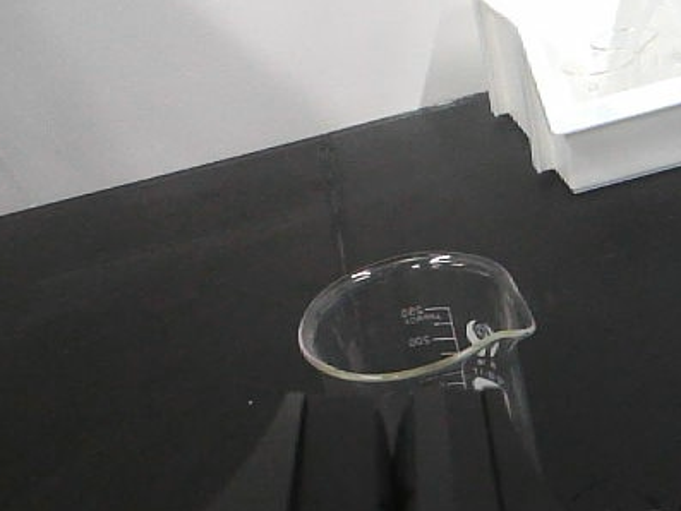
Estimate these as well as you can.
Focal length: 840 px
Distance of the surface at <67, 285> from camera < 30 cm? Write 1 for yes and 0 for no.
0
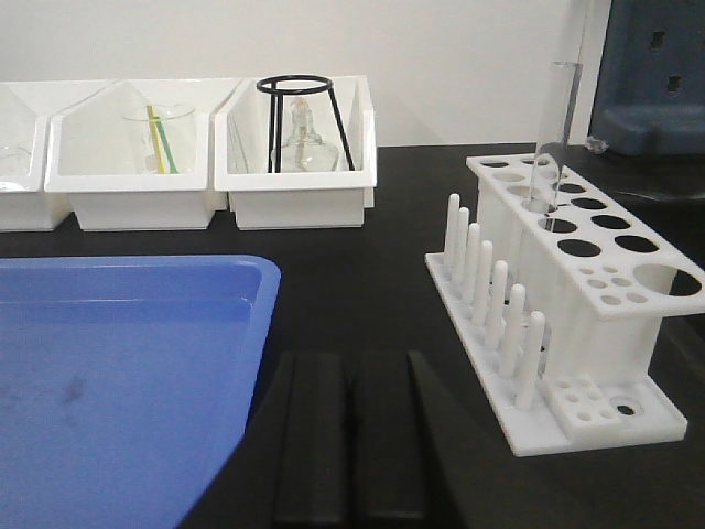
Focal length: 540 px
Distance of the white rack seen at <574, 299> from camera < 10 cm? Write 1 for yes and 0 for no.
0
